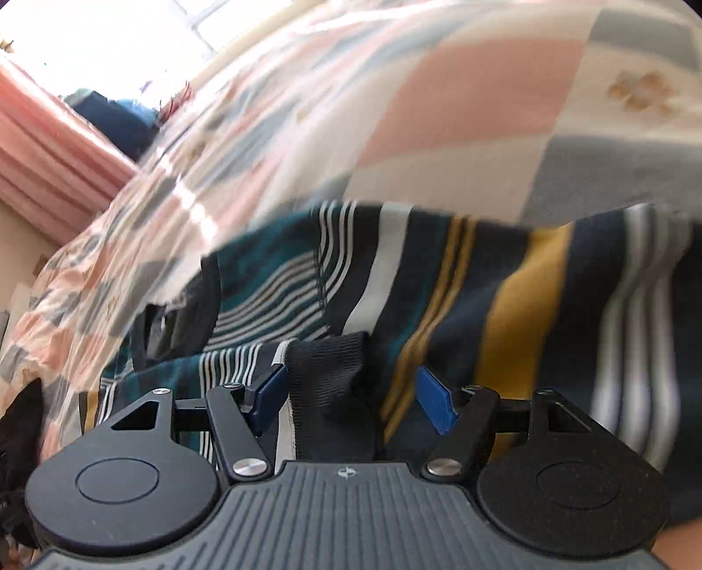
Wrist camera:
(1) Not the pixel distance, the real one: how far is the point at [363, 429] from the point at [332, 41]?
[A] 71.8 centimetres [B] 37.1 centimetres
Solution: [A] 71.8 centimetres
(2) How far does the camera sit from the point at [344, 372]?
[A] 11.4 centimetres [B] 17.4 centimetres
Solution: [B] 17.4 centimetres
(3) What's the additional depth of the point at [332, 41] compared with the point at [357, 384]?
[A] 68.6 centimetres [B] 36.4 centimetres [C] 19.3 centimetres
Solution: [B] 36.4 centimetres
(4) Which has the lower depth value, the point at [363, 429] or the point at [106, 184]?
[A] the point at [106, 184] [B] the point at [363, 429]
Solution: [B] the point at [363, 429]
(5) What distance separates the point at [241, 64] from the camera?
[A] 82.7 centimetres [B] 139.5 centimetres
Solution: [B] 139.5 centimetres
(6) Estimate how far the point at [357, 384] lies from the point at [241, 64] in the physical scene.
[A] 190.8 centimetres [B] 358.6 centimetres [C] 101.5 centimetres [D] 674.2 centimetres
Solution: [A] 190.8 centimetres
